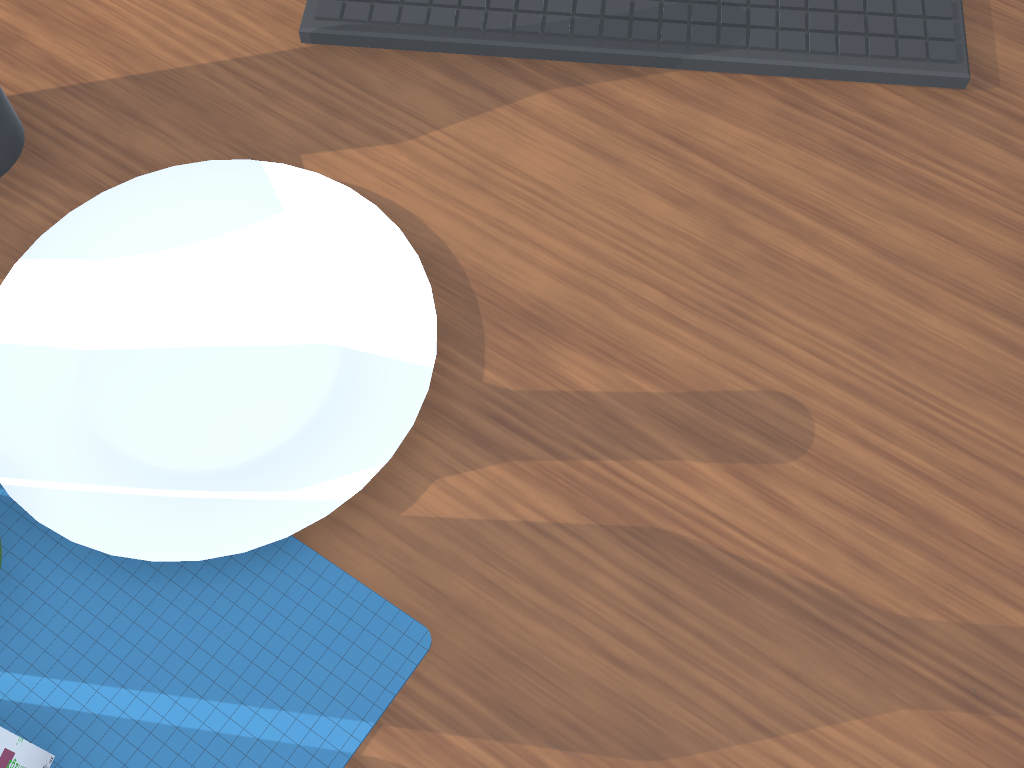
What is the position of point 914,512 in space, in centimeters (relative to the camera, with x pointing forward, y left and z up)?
(60.1, -21.1, -6.7)

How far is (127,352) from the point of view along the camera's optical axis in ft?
2.13

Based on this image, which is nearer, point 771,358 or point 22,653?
point 22,653

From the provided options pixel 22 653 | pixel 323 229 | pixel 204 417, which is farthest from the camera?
pixel 323 229

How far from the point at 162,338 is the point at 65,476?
3.77 inches

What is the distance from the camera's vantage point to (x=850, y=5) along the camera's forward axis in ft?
2.48

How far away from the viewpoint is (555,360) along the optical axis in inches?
25.53

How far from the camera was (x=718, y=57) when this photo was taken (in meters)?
0.74

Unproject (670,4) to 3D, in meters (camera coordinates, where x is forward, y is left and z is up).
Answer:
(0.757, -0.104, 0.250)

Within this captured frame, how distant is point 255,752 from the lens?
546 mm

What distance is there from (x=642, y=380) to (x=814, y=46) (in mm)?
264

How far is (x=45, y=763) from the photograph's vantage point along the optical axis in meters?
0.54

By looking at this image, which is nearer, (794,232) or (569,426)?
(569,426)

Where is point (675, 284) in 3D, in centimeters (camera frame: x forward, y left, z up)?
(67.2, -9.6, 5.8)

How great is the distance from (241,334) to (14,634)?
0.20 meters

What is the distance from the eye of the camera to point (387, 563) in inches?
23.32

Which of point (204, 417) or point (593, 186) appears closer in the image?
point (204, 417)

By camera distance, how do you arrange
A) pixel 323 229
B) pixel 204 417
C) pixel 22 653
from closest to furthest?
1. pixel 22 653
2. pixel 204 417
3. pixel 323 229

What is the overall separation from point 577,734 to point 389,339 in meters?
0.23

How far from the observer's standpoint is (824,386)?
0.64 meters

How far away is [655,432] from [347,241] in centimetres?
21.2

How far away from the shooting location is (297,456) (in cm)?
61.1

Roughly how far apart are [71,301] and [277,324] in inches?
4.72
